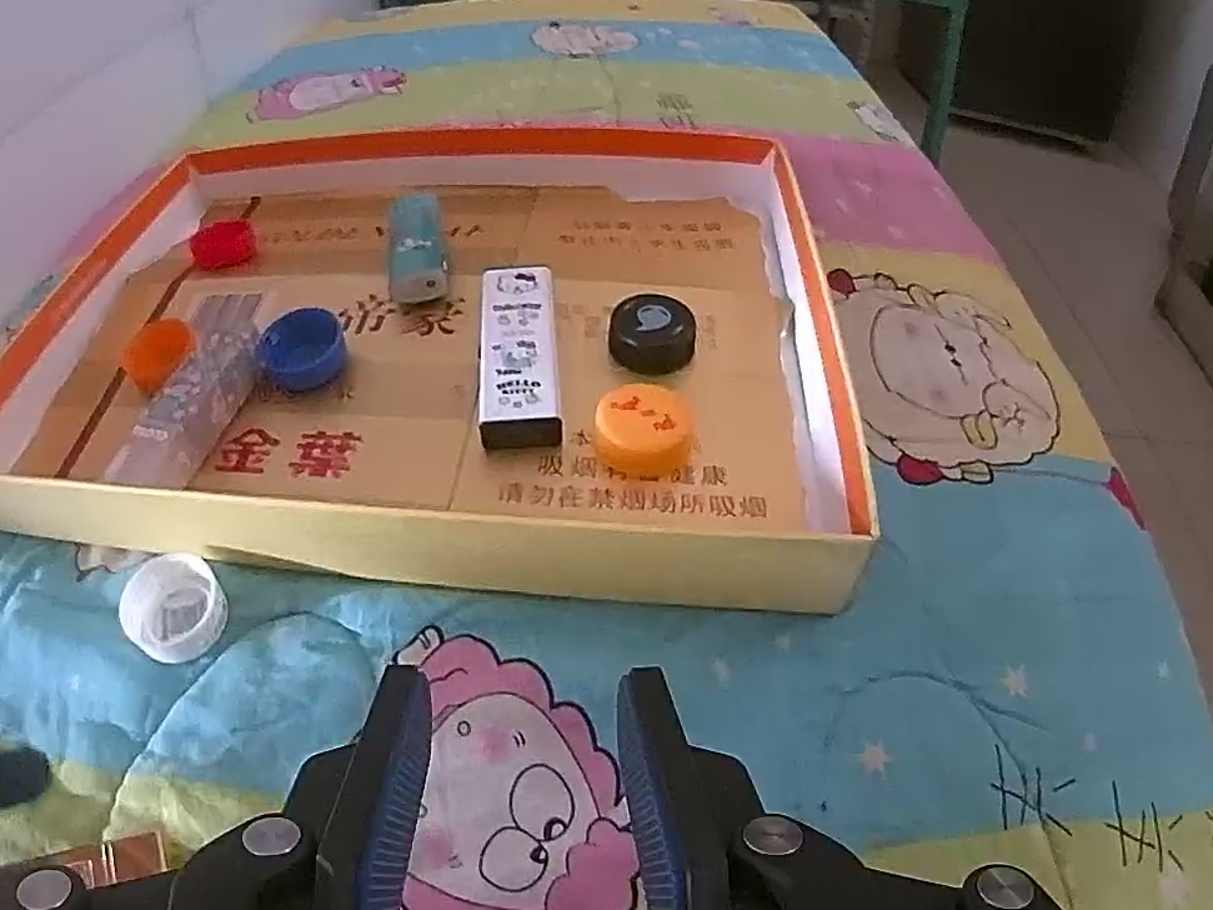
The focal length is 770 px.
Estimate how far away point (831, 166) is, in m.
0.367
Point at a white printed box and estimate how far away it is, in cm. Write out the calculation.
Location: (520, 359)
Endpoints: (477, 361), (556, 356)
Size in pixels = sqrt((556 - 477)^2 + (361 - 356)^2) = 79 px
Real size: about 2.5 cm
Depth = focal length * real size / size in pixels = 770 * 2.5 / 79 = 24.4 cm
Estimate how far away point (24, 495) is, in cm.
20.4
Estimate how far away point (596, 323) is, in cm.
27.1
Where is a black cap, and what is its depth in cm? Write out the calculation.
Location: (653, 334)
Endpoints: (607, 335), (696, 335)
Size in pixels = 696 - 607 = 89 px
Real size: about 3.0 cm
Depth = focal length * real size / size in pixels = 770 * 3.0 / 89 = 26.0 cm
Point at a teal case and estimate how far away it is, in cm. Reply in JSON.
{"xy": [416, 246], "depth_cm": 28.4}
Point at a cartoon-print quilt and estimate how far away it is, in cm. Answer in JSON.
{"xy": [982, 634], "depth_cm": 18.4}
